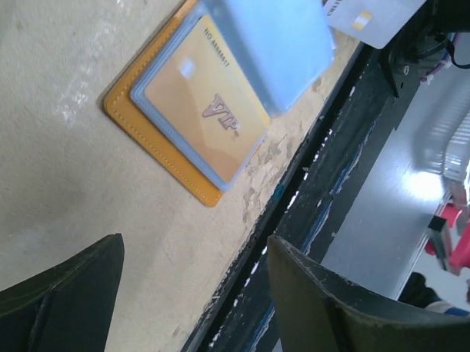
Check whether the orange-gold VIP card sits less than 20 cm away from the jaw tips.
yes
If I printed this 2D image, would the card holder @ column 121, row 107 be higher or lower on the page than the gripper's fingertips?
higher
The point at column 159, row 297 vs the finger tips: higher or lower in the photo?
lower
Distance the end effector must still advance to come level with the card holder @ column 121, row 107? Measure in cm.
5.1 cm
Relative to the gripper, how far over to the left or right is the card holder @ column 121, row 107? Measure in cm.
left: 3.4 cm
